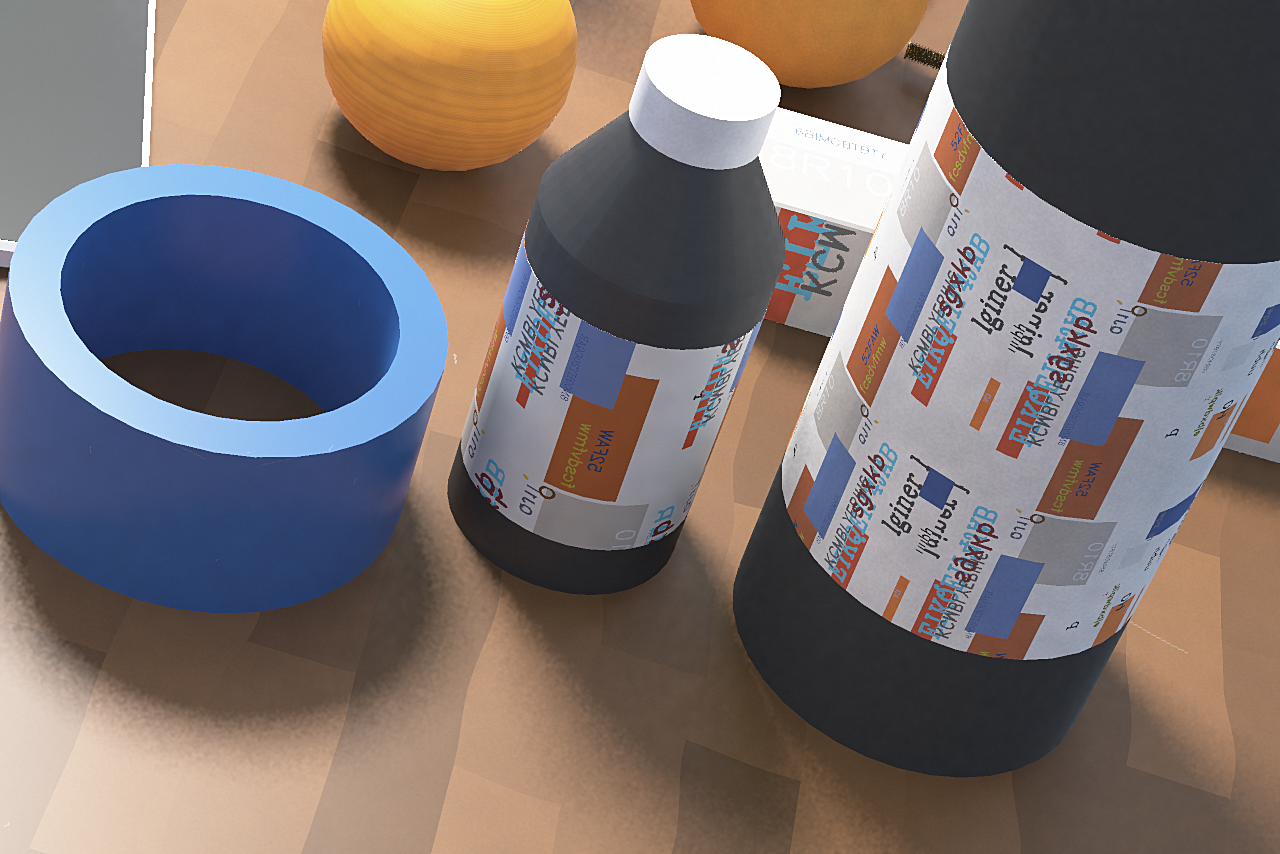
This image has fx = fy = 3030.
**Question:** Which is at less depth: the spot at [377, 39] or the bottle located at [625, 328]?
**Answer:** The bottle located at [625, 328]

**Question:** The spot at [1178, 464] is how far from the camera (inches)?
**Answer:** 25.1 inches

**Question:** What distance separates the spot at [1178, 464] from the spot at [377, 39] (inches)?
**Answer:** 9.7 inches

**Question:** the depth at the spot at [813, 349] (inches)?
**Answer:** 31.4 inches

